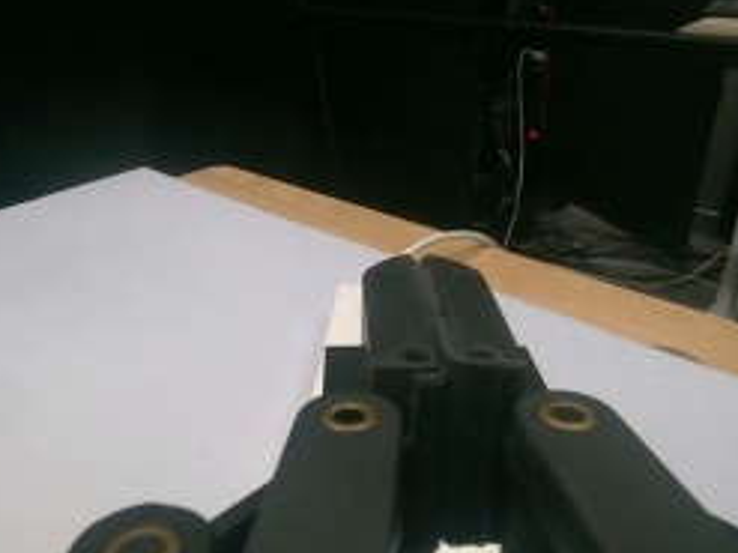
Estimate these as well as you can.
Operator: Is the separation between the point at (82, 330) and the camera under 300 millimeters?
Robot: No.
Operator: Is the separation between the point at (509, 153) and the camera under 1100 millimeters?
Robot: No.
Operator: Is the separation between the point at (348, 255) and the camera under 900 millimeters?
Robot: Yes.
Operator: Is the separation between the point at (31, 405) and the camera under 200 millimeters?
Robot: No.
Operator: Is the separation between the point at (605, 249) and the camera under 4000 millimeters?
Robot: Yes.
Operator: Is the separation between the point at (533, 183) and the camera under 4000 millimeters?
Robot: Yes.
Operator: Find the distance between the point at (703, 339) and the camera. Answer in millimetres. Roughly is fine. Answer in a sentence.
Robot: The point at (703, 339) sits about 435 millimeters away.
Operator: What is the distance between the point at (605, 249) and the point at (703, 339), measured point to point, in millimetres? Roughly is fine. Tell me briefly.
Robot: Around 1698 millimeters, point to point.
